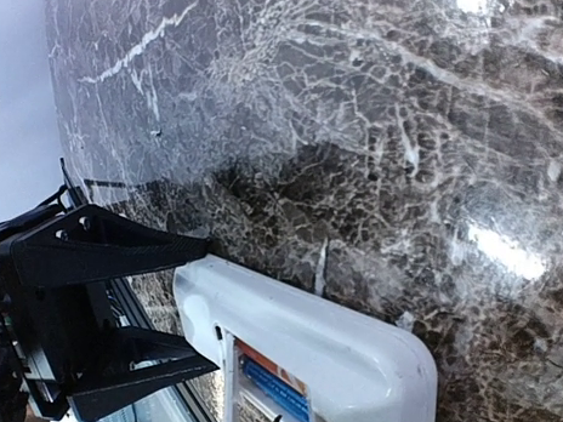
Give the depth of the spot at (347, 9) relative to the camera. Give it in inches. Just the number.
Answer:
3.3
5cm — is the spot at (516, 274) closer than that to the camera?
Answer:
nope
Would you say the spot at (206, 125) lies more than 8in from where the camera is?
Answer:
nope
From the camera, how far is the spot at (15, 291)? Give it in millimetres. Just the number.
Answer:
146
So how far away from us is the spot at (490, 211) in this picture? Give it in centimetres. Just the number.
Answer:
6.9
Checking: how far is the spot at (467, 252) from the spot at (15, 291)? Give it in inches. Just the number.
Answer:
6.5
